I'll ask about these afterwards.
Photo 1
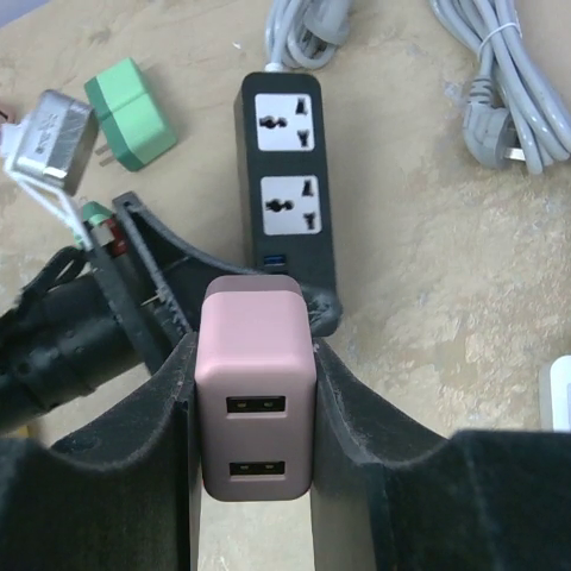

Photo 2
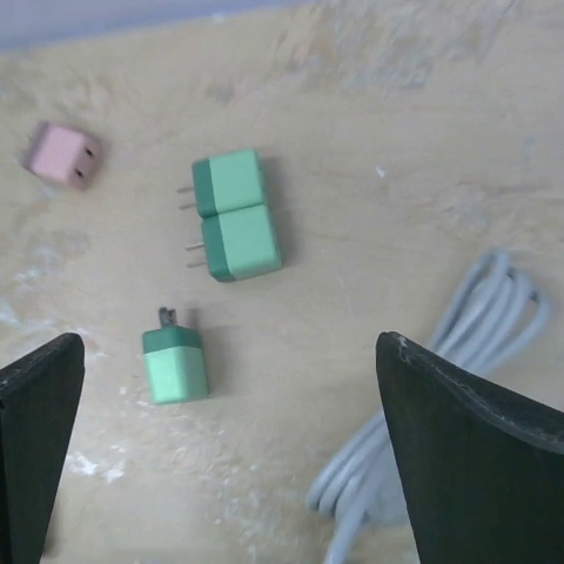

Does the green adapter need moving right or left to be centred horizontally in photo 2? right
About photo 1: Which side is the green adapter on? left
